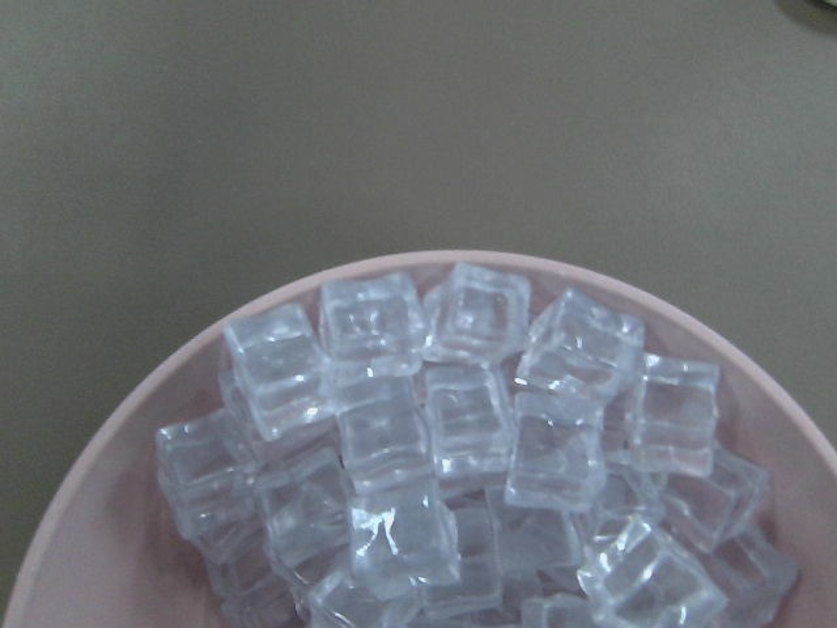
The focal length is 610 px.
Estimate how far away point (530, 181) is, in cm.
26.7
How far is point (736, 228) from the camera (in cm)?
26.2
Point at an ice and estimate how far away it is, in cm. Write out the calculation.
Position in the image: (478, 308)
Opposite edges: (426, 311), (527, 315)
Size in pixels = sqrt((527 - 426)**2 + (315 - 311)**2) = 101 px
Real size ~ 2.6 cm
Depth = focal length * real size / size in pixels = 610 * 2.6 / 101 = 15.7 cm
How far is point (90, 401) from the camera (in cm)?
24.3
